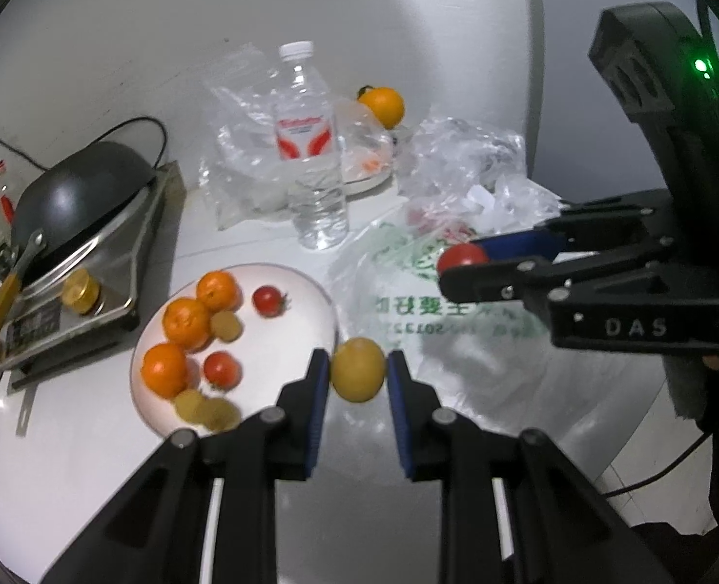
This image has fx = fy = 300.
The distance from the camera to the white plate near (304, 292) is 24.9 centimetres.
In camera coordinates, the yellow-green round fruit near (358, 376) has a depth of 11.2 centimetres.
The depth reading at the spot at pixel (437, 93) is 60.3 centimetres.
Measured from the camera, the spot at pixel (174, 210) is 47.3 centimetres away.
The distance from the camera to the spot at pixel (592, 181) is 45.7 centimetres.
